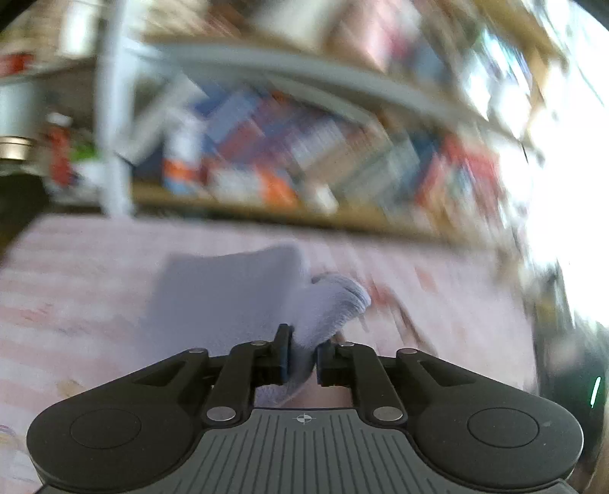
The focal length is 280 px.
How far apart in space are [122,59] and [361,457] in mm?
529

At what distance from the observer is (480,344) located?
332mm

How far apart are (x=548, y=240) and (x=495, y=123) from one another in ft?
1.030

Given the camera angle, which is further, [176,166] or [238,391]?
[176,166]

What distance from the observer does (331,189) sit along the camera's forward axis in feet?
1.906

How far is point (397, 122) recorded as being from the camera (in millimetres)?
543

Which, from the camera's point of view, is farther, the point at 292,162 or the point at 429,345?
the point at 292,162

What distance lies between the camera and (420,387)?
0.068m

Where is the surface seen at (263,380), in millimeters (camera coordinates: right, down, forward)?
(-15, 41, 92)

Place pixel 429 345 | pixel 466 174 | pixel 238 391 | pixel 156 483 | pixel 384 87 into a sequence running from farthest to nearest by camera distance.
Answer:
pixel 466 174, pixel 384 87, pixel 429 345, pixel 238 391, pixel 156 483

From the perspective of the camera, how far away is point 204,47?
0.400 metres

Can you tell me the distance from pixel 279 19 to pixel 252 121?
0.209m

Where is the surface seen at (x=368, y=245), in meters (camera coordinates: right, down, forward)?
(0.115, -0.031, 0.517)

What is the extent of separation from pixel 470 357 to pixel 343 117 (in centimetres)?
47.3

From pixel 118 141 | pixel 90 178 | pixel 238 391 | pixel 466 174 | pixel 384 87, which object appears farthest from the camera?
pixel 466 174

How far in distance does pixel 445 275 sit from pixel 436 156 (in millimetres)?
293

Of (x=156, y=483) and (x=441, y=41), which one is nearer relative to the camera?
(x=156, y=483)

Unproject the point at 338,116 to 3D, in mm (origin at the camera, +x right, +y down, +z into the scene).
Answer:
(63, -285, 501)

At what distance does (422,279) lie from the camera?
0.450m

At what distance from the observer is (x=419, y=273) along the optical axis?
1.524ft

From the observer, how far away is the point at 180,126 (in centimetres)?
40.9

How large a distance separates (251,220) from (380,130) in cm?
32.4

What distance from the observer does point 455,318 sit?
1.228 ft
